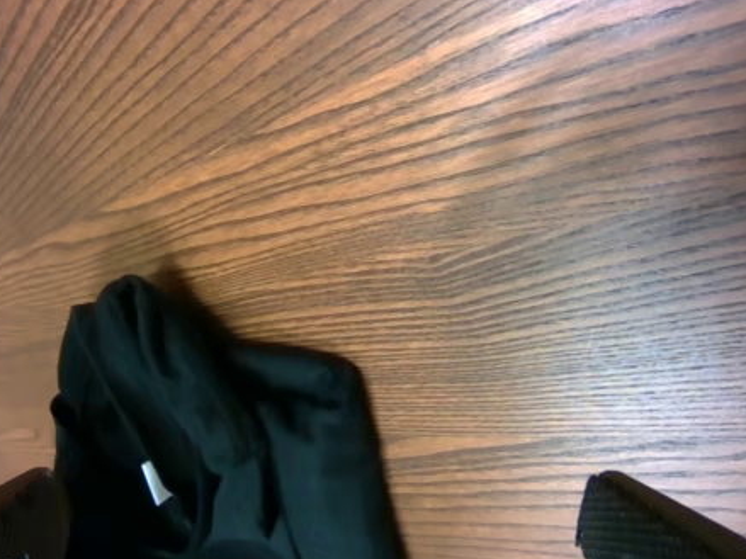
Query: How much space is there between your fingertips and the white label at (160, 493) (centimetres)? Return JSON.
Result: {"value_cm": 27}
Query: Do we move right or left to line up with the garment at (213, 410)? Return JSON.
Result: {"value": "left"}
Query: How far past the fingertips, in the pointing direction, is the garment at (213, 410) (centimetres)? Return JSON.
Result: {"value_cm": 16}
